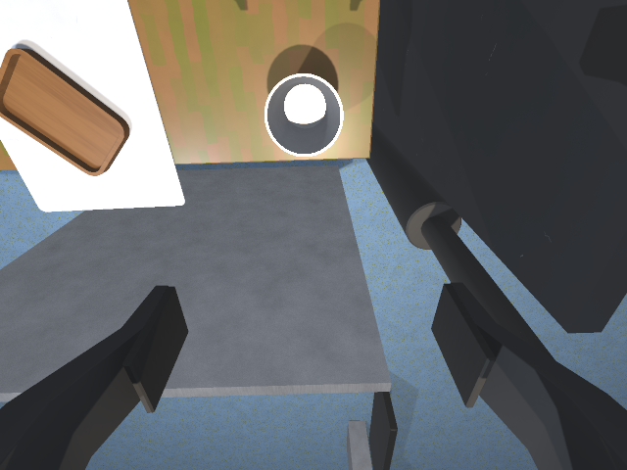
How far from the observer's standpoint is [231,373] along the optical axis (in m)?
0.431

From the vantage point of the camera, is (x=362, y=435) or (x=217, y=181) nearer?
(x=217, y=181)

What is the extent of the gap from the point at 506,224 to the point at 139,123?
46.4 centimetres

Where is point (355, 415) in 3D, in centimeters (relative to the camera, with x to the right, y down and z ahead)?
(29.1, 126.4, 213.4)

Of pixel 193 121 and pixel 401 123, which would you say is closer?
pixel 193 121

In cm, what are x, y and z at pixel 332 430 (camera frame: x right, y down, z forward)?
(14.0, 142.8, 223.0)

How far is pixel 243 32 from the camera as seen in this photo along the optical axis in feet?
1.241

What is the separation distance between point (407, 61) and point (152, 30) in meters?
0.357

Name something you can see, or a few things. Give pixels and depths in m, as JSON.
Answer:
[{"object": "cup", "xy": [304, 115], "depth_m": 0.424}, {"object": "tray", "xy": [59, 113], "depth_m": 0.419}]

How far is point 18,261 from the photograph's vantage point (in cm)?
69.2

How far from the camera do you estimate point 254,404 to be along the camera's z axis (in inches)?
80.98

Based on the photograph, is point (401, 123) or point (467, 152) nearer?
point (467, 152)

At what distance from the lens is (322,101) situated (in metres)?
0.415

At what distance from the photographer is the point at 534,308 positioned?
1625mm

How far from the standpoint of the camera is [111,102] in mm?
416

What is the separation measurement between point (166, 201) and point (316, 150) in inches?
10.77

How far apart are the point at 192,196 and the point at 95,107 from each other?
59.5cm

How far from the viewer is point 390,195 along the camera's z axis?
1.965ft
